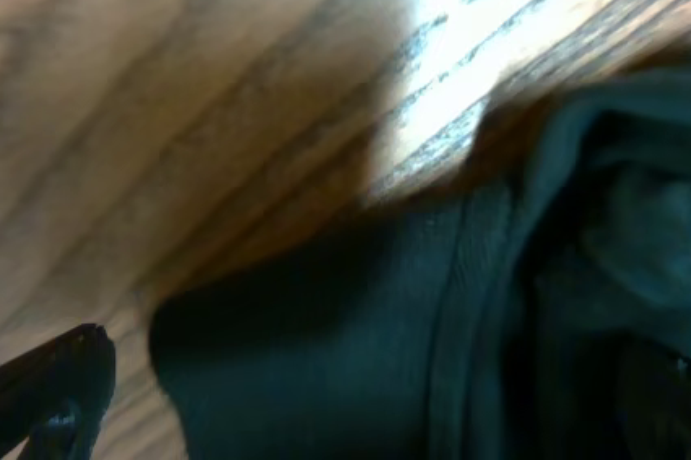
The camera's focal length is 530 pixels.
fingertip plane to the black fabric at pixel (417, 340): 1.3 cm
the black fabric at pixel (417, 340) offset left or right: 1.1 cm right
